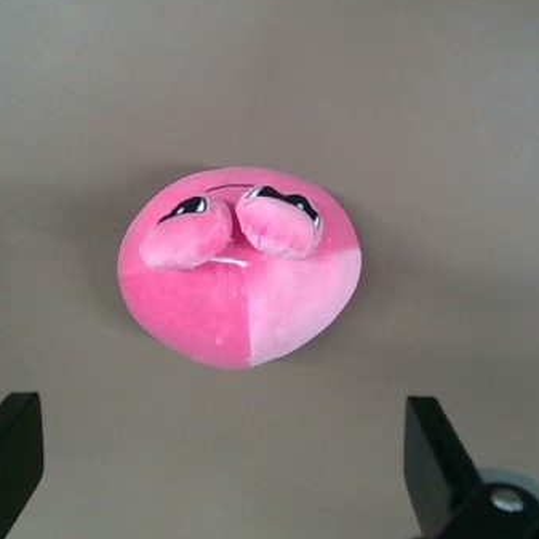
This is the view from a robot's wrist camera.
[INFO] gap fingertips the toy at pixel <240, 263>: 0.25 meters
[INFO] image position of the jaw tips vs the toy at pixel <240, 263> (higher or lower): lower
